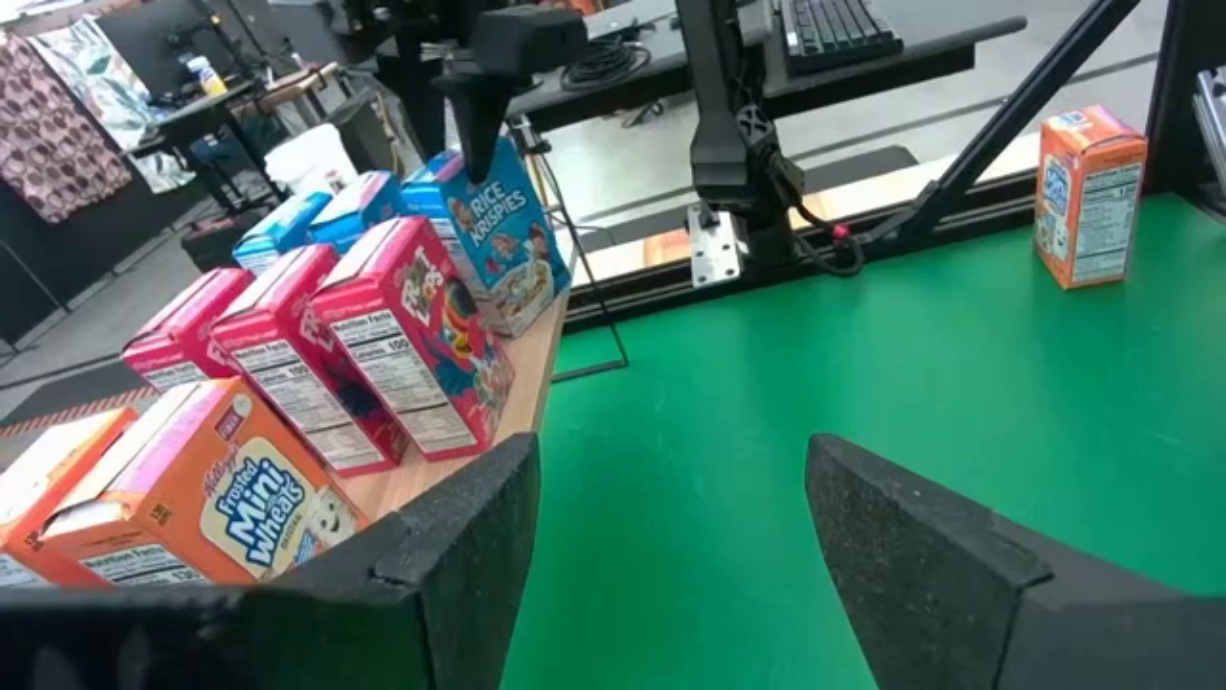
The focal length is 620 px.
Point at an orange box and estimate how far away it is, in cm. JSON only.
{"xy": [205, 505], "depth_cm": 23.3}
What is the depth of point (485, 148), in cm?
38.7
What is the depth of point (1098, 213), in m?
0.460
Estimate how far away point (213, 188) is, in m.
3.674
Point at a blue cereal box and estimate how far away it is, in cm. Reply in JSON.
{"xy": [487, 217], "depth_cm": 40.7}
